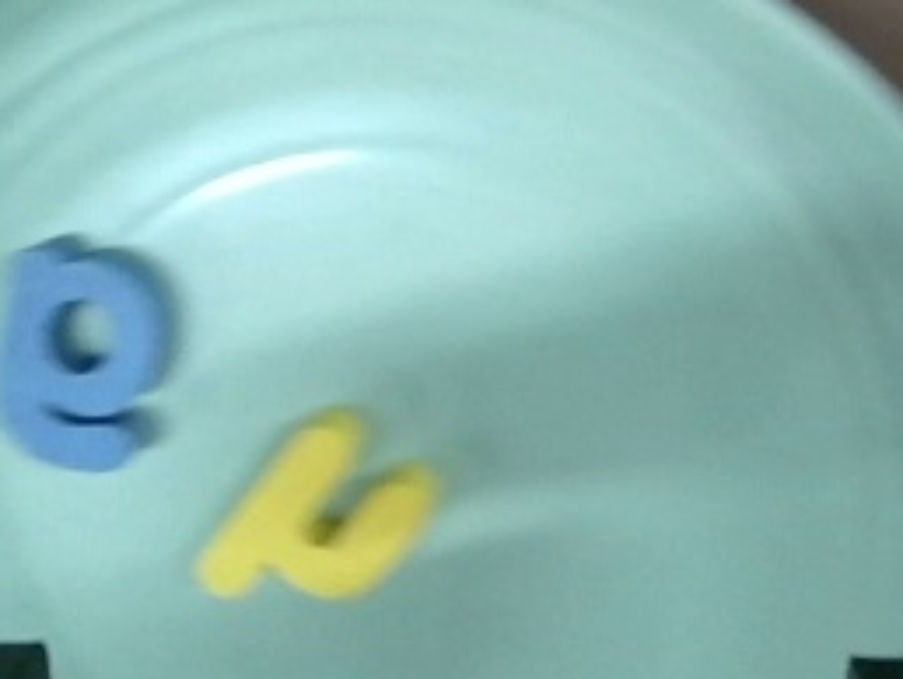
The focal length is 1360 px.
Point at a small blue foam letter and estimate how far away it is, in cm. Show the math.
Position in the image: (85, 344)
Opposite edges: (63, 467), (101, 249)
Apparent span = sqrt((101 - 63)^2 + (467 - 249)^2) = 221 px
Physical span: about 3.5 cm
Depth = focal length * physical span / apparent span = 1360 * 3.5 / 221 = 21.5 cm
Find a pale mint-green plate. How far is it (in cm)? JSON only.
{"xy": [481, 169], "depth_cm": 19.9}
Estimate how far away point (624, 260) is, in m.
0.202
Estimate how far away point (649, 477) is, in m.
0.210
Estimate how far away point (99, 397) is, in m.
0.207
